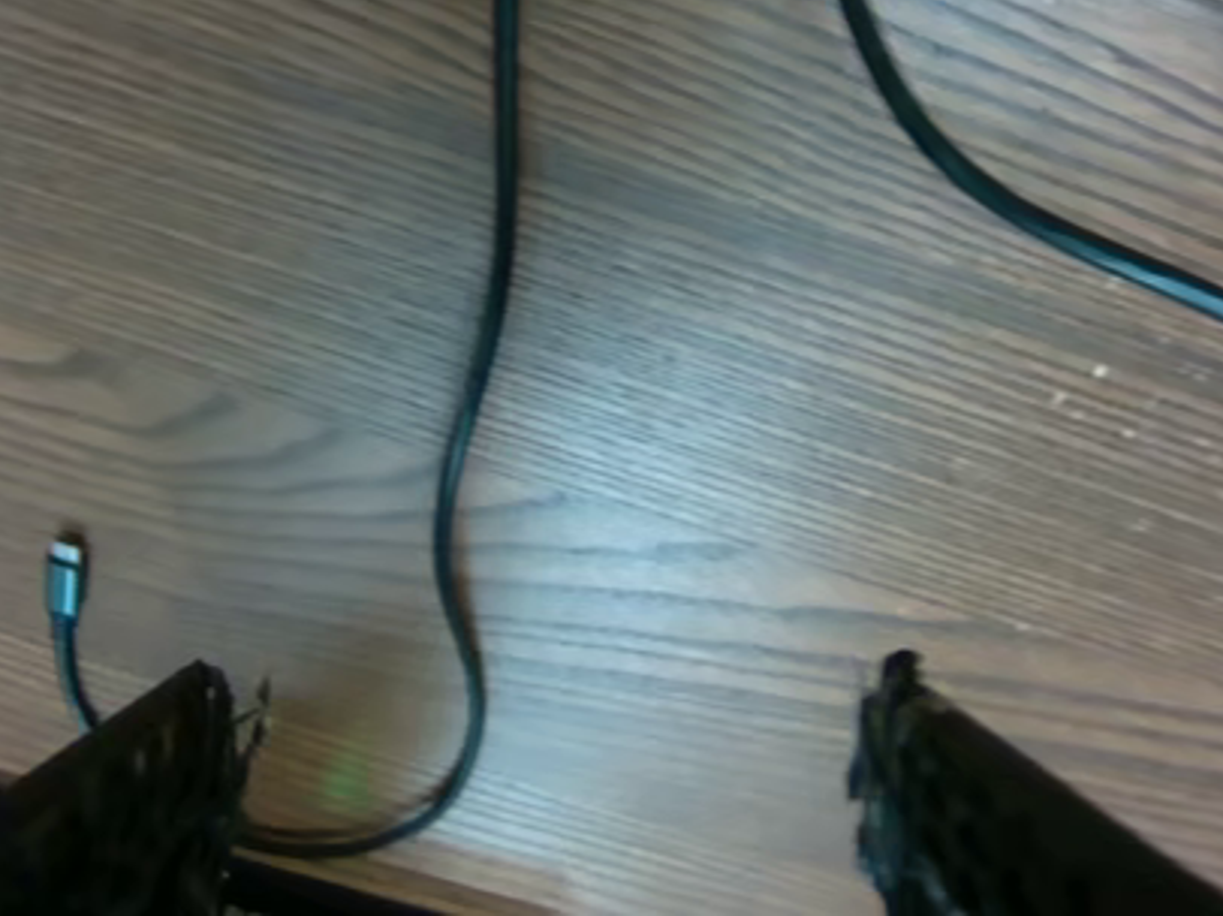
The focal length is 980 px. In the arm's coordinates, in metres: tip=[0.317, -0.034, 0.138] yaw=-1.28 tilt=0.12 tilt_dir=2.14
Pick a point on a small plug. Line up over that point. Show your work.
Small plug: pixel (67, 549)
Where the gripper would land: (634, 225)
Offset right in the picture ≈ -0.165 m
Offset up in the picture ≈ -0.109 m
Picture right, in the arm's axes = (cos(yaw), sin(yaw)) = (cos(-1.28), sin(-1.28)) = (0.287, -0.958)
Picture up, in the arm's axes = (-sin(yaw), cos(yaw)) = (0.958, 0.287)
Move = offset right × picture right + offset up × picture up = -0.165 × (0.287, -0.958) + (-0.109) × (0.958, 0.287) = (-0.152, 0.127) m
Target = tip + move = (0.317, -0.034) + (-0.152, 0.127) = (0.165, 0.093) m
Distance to move = √((-0.152)² + 0.127²) = 0.198 m
Lined up to begin with (within 0.02 m)? 0.198 ≥ 0.02, so no
